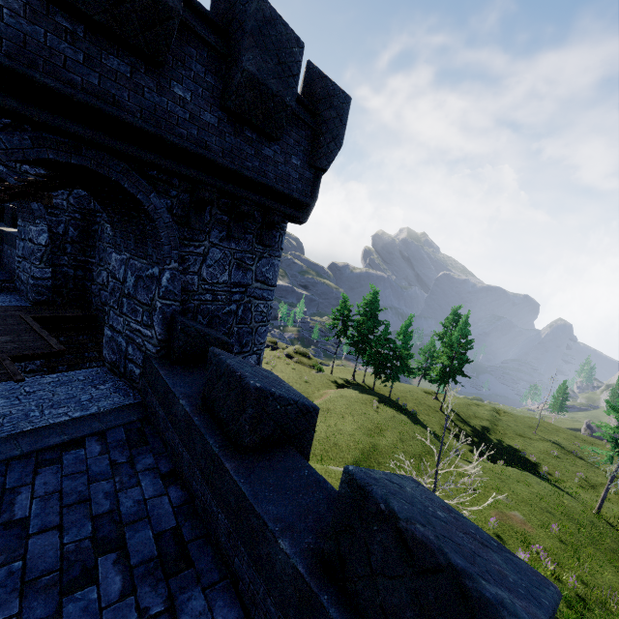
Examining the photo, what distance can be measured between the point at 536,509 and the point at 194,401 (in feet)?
91.3

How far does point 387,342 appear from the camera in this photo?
124 feet

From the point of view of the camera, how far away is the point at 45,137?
4.11 m

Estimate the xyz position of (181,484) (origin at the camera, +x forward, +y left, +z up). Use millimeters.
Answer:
(4496, 1862, -2536)

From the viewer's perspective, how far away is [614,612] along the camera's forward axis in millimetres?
15375

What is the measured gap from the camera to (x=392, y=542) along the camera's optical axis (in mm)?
2107

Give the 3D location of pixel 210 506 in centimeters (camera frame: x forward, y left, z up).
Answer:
(380, 122, -241)

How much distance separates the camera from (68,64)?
381 centimetres

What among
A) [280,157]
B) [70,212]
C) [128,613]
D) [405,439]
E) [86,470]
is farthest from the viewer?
[405,439]

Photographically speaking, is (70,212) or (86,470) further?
(70,212)

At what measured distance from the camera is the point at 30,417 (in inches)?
202

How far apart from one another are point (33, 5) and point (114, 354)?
5.88 m

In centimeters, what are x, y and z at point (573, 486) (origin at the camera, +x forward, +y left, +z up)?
(2717, -2314, -1550)

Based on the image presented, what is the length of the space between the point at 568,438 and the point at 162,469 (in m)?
52.3

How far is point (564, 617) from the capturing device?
13.9 metres

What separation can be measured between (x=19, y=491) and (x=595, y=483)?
44.5 m

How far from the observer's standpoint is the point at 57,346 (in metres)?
7.79

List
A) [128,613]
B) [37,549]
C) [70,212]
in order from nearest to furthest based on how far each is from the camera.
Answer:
1. [128,613]
2. [37,549]
3. [70,212]

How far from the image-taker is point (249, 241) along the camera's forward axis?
24.5ft

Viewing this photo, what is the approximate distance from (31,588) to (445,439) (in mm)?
36815

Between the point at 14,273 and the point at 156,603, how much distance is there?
45.6ft

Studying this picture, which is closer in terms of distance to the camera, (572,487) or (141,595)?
(141,595)

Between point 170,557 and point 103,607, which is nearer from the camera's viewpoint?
point 103,607
